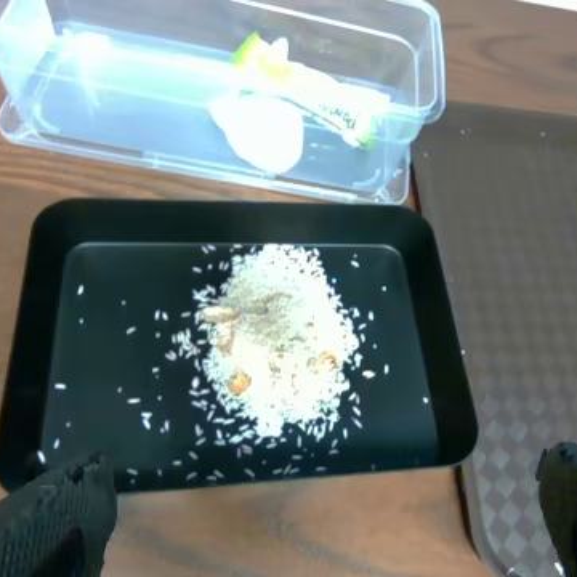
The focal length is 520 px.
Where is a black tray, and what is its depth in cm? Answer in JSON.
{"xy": [114, 254], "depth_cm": 36.9}
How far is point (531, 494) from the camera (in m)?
0.34
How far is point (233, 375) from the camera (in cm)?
33.9
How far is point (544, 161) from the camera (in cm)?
49.5
